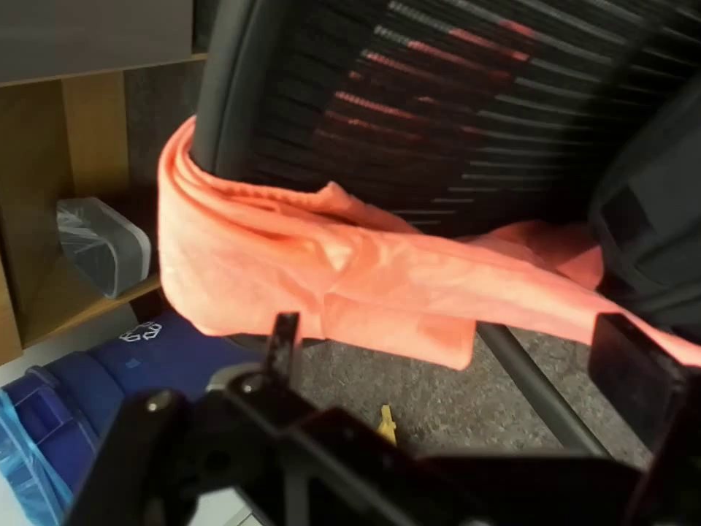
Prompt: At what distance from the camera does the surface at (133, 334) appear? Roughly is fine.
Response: 7 ft.

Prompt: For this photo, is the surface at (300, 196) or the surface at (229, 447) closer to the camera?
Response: The surface at (229, 447).

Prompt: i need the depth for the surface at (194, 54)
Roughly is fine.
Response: 5 ft.

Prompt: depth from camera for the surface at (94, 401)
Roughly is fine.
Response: 6 ft.

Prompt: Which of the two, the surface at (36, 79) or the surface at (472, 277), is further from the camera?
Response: The surface at (36, 79).

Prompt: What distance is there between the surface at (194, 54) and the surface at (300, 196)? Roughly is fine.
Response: 5 ft.

